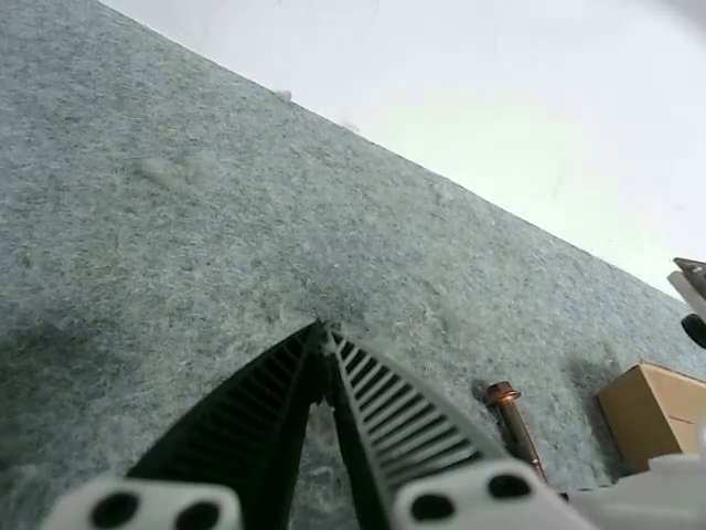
[request] Determine the distance from point (427, 487) to point (364, 224). Measure in cm. Round it. Tell me briefly.
[reply] approx 28 centimeters
[request] Estimate how far from the lens point (635, 250) is. Measure in cm. Round it. Tell me briefly.
[reply] Somewhere near 50 centimeters.
[request] I'd like the distance from the camera to point (116, 260). Measure in cm. Round it. Tell me briefly.
[reply] Approximately 23 centimeters.
[request] depth of point (667, 162)
Measure in cm. Round it. Tell me briefly.
[reply] Approximately 44 centimeters.
